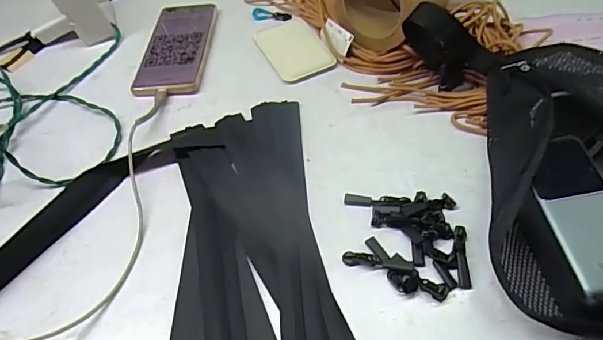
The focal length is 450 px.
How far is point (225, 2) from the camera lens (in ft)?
1.997

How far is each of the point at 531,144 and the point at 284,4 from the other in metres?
0.372

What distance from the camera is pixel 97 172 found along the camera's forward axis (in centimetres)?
41.7

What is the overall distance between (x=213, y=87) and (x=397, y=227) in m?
0.264

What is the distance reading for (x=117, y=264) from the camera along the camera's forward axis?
14.72 inches

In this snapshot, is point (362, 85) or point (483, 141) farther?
point (362, 85)

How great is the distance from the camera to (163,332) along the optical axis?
0.333 metres

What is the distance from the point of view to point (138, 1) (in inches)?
24.99

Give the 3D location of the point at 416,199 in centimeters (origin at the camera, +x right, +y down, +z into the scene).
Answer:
(10.1, 2.6, 39.1)

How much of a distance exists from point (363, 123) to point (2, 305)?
14.12 inches

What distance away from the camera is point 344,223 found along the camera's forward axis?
0.387m

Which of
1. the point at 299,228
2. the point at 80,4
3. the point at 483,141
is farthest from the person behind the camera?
the point at 80,4

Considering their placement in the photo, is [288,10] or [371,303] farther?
[288,10]

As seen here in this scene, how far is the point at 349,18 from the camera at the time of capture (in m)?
0.509

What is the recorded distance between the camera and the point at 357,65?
0.504 metres

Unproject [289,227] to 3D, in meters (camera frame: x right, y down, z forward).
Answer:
(-0.010, 0.049, 0.381)

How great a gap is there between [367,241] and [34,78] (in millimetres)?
458

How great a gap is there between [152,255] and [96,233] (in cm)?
6.3

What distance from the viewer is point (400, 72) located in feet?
1.612

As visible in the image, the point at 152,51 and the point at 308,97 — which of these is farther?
the point at 152,51

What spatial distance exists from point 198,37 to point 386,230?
33.7cm

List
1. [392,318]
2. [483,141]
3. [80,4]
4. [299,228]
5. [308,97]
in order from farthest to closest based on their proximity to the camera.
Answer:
[80,4]
[308,97]
[483,141]
[299,228]
[392,318]

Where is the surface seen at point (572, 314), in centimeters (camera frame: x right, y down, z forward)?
(19.3, 10.3, 31.8)
